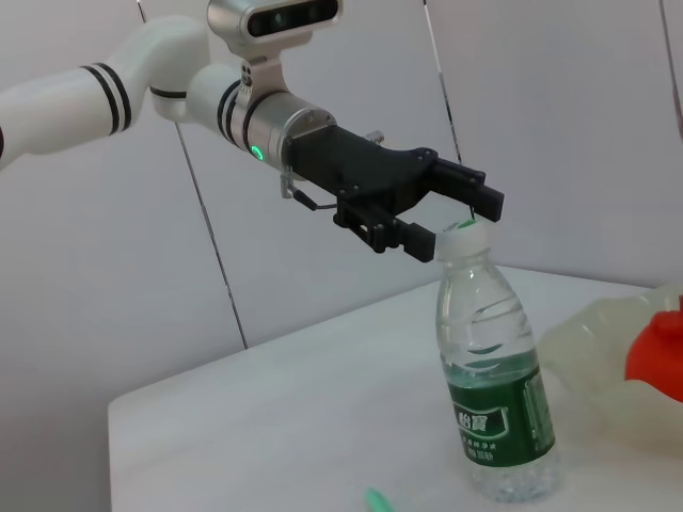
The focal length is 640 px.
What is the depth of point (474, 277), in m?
0.404
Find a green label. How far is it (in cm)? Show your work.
Location: (504, 420)
Edge pixels: (460, 429), (549, 411)
Size in pixels = sqrt((549 - 460)**2 + (429 - 411)**2) = 91 px
Actual size ~ 5.6 cm
Distance = focal length * actual size / size in pixels = 640 * 5.6 / 91 = 39.4 cm
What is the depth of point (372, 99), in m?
0.984
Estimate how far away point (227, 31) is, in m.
0.428
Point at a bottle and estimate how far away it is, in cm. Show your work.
Location: (487, 347)
Edge pixels: (444, 372), (536, 352)
Size in pixels = sqrt((536 - 444)**2 + (372 - 352)**2) = 94 px
Actual size ~ 5.8 cm
Distance = focal length * actual size / size in pixels = 640 * 5.8 / 94 = 39.5 cm
